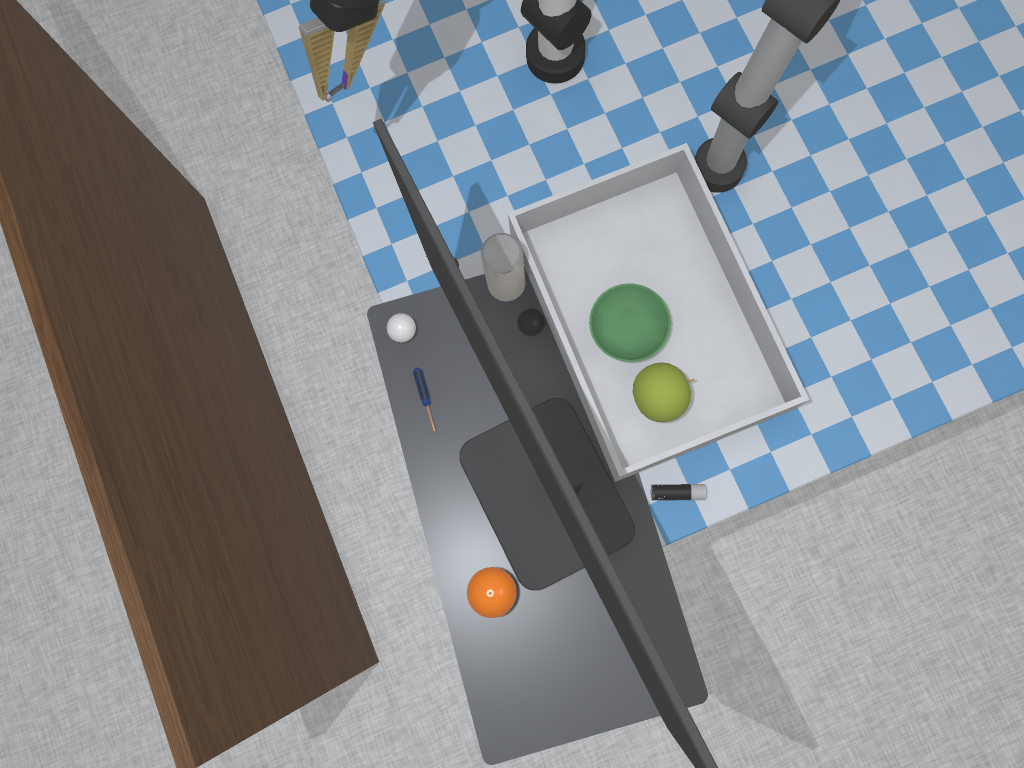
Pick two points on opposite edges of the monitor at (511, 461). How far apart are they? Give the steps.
Actual span ~ 16.7 cm
Opposite edges: (470, 482), (582, 426)
Span in pixels = sqrt((582 - 470)**2 + (482 - 426)**2) = 125 px
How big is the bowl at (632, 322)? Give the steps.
Actual span ~ 11.0 cm
Opposite edges: (589, 322), (670, 322)
Span in pixels = 670 - 589 = 81 px
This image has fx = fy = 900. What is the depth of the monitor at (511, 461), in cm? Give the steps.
Depth = focal length * actual span / span in pixels = 900 * 16.7 / 125 = 120.2 cm
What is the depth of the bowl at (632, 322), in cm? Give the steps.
Depth = focal length * actual span / span in pixels = 900 * 11.0 / 81 = 122.2 cm
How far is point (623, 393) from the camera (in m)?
1.222
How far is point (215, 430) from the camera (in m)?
1.521
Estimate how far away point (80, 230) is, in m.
1.290
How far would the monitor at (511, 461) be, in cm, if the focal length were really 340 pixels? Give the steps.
Depth = focal length * actual span / span in pixels = 340 * 16.7 / 125 = 45.4 cm
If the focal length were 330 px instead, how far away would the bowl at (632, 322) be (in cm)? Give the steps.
Depth = focal length * actual span / span in pixels = 330 * 11.0 / 81 = 44.8 cm
